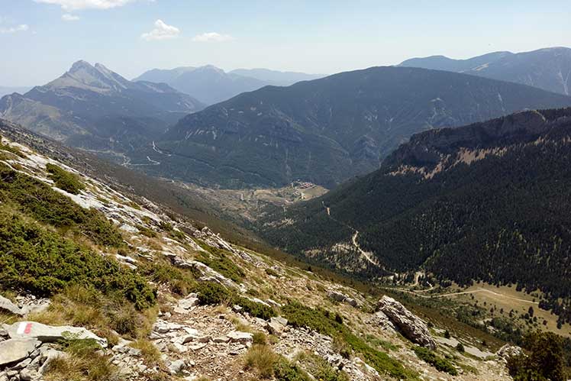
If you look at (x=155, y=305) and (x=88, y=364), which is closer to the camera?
(x=88, y=364)

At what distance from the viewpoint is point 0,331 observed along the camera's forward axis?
1048 cm

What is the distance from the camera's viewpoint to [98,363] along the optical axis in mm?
10547

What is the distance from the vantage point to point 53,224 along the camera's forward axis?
25203 millimetres

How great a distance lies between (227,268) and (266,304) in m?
14.7

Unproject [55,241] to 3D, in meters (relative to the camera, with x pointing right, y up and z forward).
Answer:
(-14.30, -3.18, 18.55)

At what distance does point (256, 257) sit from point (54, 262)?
56878 mm

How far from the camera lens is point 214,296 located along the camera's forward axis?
69.1ft

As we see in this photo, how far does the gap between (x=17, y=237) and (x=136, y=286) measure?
22.6 ft

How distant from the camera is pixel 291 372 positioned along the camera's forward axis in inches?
560

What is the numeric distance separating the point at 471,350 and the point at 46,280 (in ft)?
202

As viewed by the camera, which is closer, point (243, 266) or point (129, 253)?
point (129, 253)

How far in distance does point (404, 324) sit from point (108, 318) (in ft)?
138

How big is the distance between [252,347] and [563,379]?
1719 inches

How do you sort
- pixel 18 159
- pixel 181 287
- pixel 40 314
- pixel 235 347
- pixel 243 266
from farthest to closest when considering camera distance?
1. pixel 243 266
2. pixel 18 159
3. pixel 181 287
4. pixel 235 347
5. pixel 40 314

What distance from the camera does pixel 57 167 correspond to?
4225 centimetres

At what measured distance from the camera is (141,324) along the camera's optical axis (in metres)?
15.5

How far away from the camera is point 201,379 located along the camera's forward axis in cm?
1226

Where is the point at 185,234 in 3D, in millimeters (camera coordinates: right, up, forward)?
(-17449, -7755, 52281)

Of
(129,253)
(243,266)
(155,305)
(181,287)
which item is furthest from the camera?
(243,266)

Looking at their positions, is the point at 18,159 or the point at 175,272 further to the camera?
the point at 18,159

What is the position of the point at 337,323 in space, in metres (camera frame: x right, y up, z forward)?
(5.79, -14.70, 33.03)

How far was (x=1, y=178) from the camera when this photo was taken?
92.2 ft
